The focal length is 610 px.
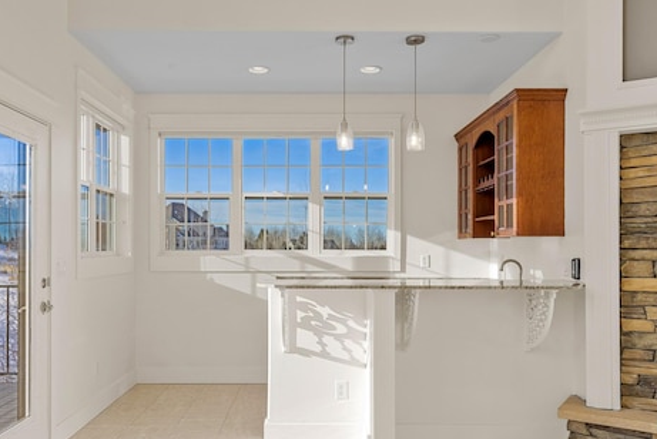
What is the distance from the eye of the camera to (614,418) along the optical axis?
3.43 metres

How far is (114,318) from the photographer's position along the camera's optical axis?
502cm

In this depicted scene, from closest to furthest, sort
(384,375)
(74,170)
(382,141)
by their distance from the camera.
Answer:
(384,375) → (74,170) → (382,141)

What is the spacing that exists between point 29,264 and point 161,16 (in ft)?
5.86

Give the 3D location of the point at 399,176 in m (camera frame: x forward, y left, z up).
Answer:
(5.79, -0.66, 0.40)

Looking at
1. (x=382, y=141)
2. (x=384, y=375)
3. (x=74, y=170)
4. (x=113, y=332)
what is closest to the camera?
(x=384, y=375)

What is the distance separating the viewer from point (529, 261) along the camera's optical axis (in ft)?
15.3

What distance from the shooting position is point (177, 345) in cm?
563

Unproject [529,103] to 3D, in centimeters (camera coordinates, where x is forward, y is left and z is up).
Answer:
(406, -130, 75)

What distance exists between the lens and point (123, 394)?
515cm

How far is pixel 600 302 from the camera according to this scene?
365cm

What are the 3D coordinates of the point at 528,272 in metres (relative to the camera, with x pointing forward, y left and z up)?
(4.71, -1.52, -0.41)

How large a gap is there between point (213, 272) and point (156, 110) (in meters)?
1.61

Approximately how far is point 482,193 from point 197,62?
2541mm

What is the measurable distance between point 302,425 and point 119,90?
3.16 meters

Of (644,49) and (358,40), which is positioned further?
(358,40)

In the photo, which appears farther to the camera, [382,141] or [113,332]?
[382,141]

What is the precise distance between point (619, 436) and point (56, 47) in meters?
4.09

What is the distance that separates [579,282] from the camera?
372 cm

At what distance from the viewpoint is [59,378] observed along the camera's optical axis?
12.7 feet

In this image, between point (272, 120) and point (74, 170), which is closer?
point (74, 170)

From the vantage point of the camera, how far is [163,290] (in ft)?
18.5

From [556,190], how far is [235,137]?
3012mm
